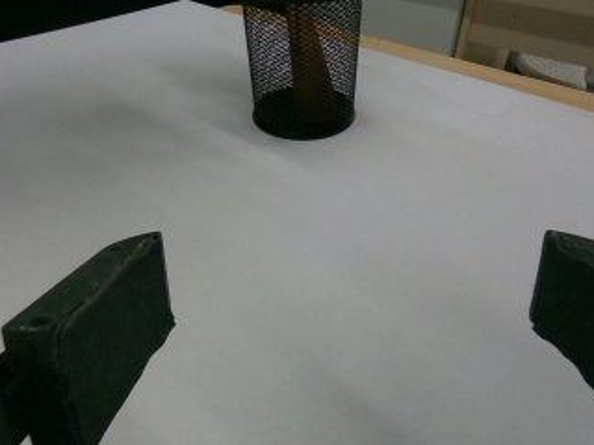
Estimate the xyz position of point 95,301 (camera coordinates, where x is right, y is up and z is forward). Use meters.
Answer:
(-0.032, -0.013, 0.065)

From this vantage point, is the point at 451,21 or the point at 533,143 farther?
the point at 451,21

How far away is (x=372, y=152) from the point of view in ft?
0.943

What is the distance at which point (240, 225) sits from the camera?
0.768 ft

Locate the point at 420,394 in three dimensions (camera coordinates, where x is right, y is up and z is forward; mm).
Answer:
(49, -68, 156)

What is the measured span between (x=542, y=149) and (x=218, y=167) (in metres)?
0.234

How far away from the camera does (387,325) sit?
0.181 metres

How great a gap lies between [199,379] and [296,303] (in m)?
0.054

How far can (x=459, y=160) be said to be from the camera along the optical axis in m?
0.278

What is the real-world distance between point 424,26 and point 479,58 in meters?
0.279

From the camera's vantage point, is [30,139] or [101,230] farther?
[30,139]

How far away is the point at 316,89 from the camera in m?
0.281

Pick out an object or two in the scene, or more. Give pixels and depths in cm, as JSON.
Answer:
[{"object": "brush handle", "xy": [312, 56], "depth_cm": 26.5}]

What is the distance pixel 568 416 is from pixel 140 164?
27.8cm

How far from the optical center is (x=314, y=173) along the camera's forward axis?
271 millimetres

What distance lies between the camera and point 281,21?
25.0 cm

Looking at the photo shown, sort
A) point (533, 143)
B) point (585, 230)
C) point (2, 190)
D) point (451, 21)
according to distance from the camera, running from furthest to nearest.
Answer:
1. point (451, 21)
2. point (533, 143)
3. point (2, 190)
4. point (585, 230)

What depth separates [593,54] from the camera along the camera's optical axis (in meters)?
1.136
